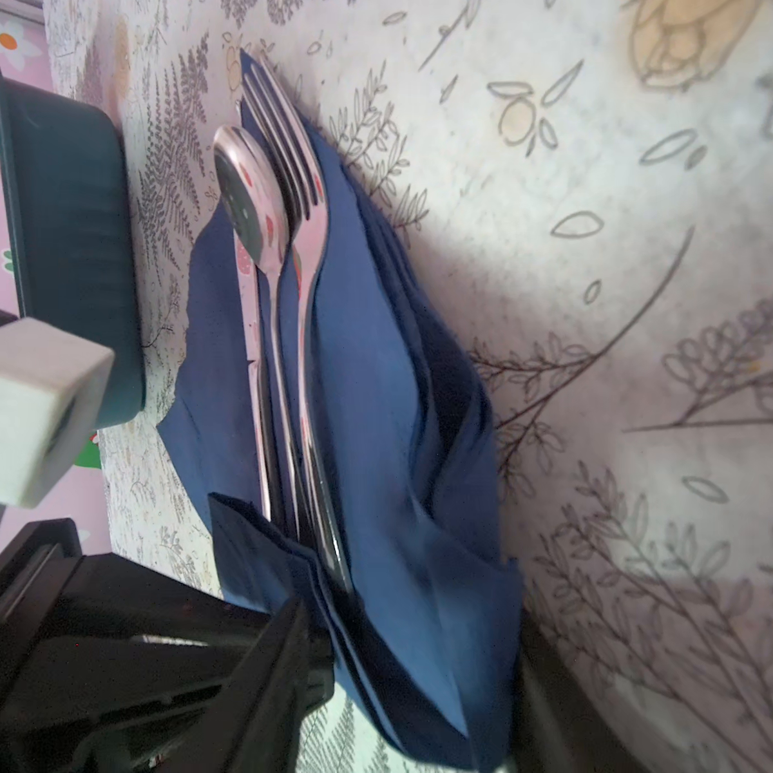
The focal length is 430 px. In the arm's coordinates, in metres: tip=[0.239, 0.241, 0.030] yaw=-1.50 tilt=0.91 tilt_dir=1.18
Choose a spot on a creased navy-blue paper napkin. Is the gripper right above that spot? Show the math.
Creased navy-blue paper napkin: at (423, 639)
Where the gripper would land: (457, 588)
Error right in the picture ≈ -0.006 m
Error up in the picture ≈ -0.013 m
Picture right, in the arm's axes = (cos(yaw), sin(yaw)) = (cos(-1.50), sin(-1.50)) = (0.071, -0.997)
Picture up, in the arm's axes = (-sin(yaw), cos(yaw)) = (0.997, 0.071)
Move = error right · picture right + error up · picture up = -0.006 · (0.071, -0.997) + (-0.013) · (0.997, 0.071) = (-0.013, 0.005) m
New position = tip + move = (0.239, 0.241) + (-0.013, 0.005) = (0.226, 0.246) m
Length of the move = √((-0.013)² + 0.005²) = 0.014 m
Lined up (within 0.02 m)? 0.014 < 0.02, so yes
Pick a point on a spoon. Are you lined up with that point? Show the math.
Spoon: at (251, 197)
Where the gripper would land: (457, 588)
Error right in the picture ≈ -0.072 m
Error up in the picture ≈ 0.099 m
Picture right, in the arm's axes = (cos(yaw), sin(yaw)) = (cos(-1.50), sin(-1.50)) = (0.071, -0.997)
Picture up, in the arm's axes = (-sin(yaw), cos(yaw)) = (0.997, 0.071)
Move = error right · picture right + error up · picture up = -0.072 · (0.071, -0.997) + 0.099 · (0.997, 0.071) = (0.094, 0.079) m
New position = tip + move = (0.239, 0.241) + (0.094, 0.079) = (0.333, 0.320) m
Length of the move = √(0.094² + 0.079²) = 0.123 m
Lined up (within 0.02 m)? 0.123 ≥ 0.02, so no
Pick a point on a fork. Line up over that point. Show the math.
Fork: at (294, 159)
Where the gripper would land: (457, 588)
Error right in the picture ≈ -0.056 m
Error up in the picture ≈ 0.107 m
Picture right, in the arm's axes = (cos(yaw), sin(yaw)) = (cos(-1.50), sin(-1.50)) = (0.071, -0.997)
Picture up, in the arm's axes = (-sin(yaw), cos(yaw)) = (0.997, 0.071)
Move = error right · picture right + error up · picture up = -0.056 · (0.071, -0.997) + 0.107 · (0.997, 0.071) = (0.103, 0.063) m
New position = tip + move = (0.239, 0.241) + (0.103, 0.063) = (0.342, 0.304) m
Length of the move = √(0.103² + 0.063²) = 0.121 m
Lined up before moving (within 0.02 m)? 0.121 ≥ 0.02, so no
